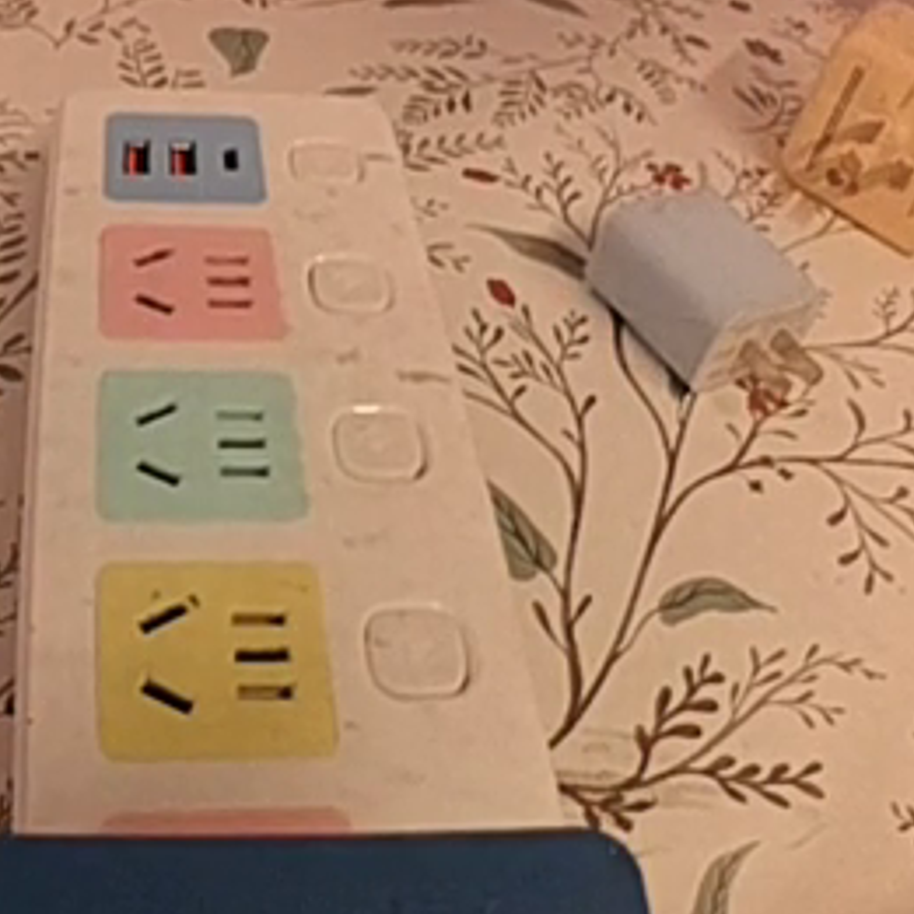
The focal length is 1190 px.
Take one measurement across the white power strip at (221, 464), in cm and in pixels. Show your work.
Actual size ≈ 7.6 cm
Edges: (29, 464), (478, 464)
Apparent size = 478 - 29 = 449 px
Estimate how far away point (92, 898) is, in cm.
9.0
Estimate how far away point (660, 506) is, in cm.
24.8
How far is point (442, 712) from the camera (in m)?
0.175
